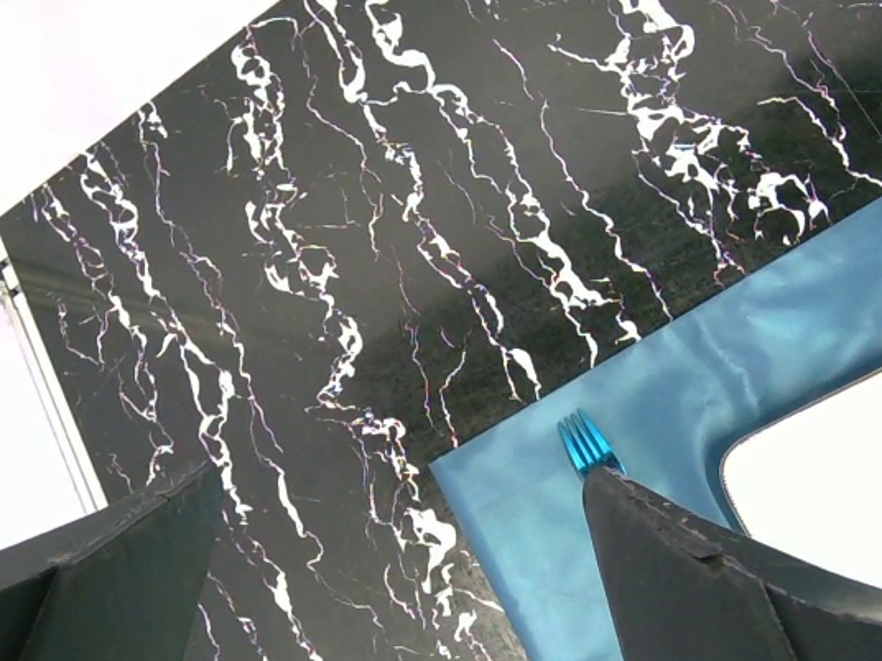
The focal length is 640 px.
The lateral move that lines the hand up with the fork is 4.5 inches right.
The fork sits 15.8 inches from the camera.
